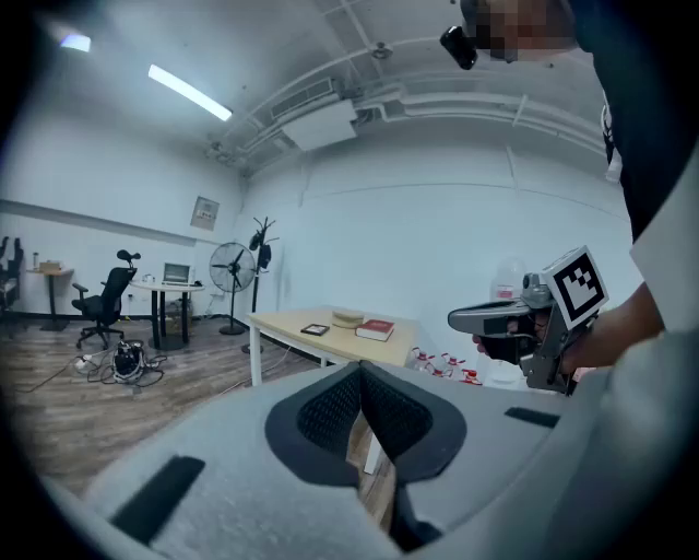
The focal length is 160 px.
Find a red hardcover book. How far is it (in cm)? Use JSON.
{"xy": [375, 329], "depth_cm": 84.8}
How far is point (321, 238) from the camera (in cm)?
192.4
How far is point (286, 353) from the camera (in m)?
1.947
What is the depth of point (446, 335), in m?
1.305
